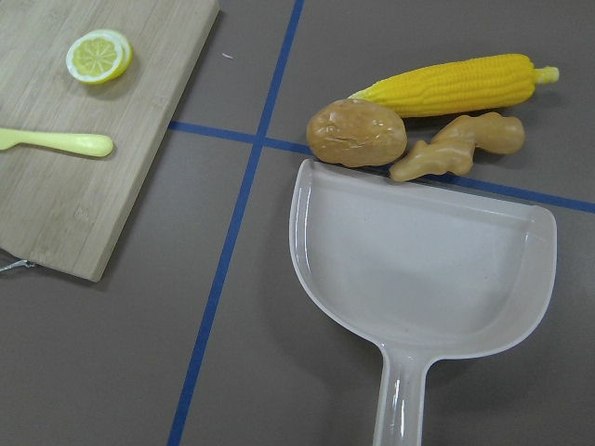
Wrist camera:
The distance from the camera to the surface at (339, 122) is 38.8 centimeters.
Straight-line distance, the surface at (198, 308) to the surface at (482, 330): 25.1 centimeters.
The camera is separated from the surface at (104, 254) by 39.7 centimeters.
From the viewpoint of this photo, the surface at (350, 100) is 39.8 centimeters away.
